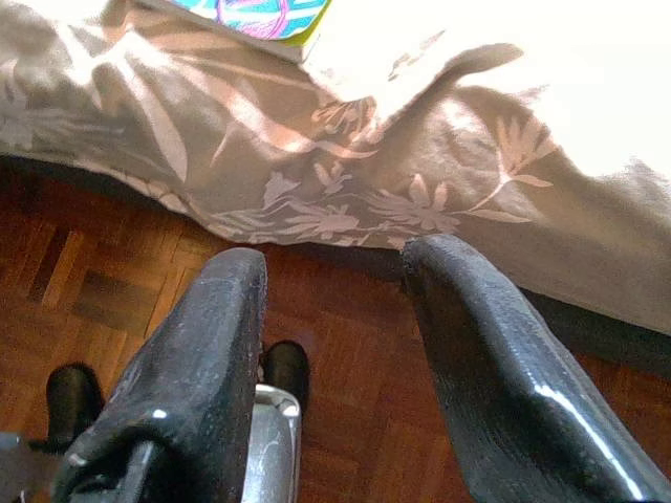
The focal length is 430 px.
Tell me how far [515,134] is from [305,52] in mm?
132

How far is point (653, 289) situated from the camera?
0.967 ft

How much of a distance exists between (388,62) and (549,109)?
0.10 m

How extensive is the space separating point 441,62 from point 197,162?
17.1 cm

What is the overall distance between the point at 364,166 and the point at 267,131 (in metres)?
0.06

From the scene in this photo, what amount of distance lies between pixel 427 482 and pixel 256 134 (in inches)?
24.30

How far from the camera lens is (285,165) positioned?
27.0 cm

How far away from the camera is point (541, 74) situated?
0.24 metres

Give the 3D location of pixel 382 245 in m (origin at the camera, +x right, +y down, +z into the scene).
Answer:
(0.047, 0.000, 0.393)

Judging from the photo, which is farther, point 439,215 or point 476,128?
point 439,215

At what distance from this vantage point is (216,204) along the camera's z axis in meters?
0.33

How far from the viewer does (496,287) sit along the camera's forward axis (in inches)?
2.70

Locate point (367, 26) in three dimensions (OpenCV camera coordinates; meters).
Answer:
(0.021, -0.127, 0.241)

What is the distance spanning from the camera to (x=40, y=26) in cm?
26.1

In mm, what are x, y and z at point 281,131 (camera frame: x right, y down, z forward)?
(-31, -71, 259)

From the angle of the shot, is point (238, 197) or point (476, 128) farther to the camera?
point (238, 197)

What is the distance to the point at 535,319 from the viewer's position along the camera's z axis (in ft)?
0.21

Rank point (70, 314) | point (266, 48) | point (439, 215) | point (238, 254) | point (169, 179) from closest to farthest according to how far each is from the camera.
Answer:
point (238, 254)
point (266, 48)
point (439, 215)
point (169, 179)
point (70, 314)

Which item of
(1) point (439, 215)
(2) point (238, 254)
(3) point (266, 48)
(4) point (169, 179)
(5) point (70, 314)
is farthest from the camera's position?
(5) point (70, 314)

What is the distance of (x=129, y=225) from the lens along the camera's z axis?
669 millimetres

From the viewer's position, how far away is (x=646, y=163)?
0.24 metres

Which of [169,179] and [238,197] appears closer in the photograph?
[238,197]

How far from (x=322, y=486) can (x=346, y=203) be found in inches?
20.47
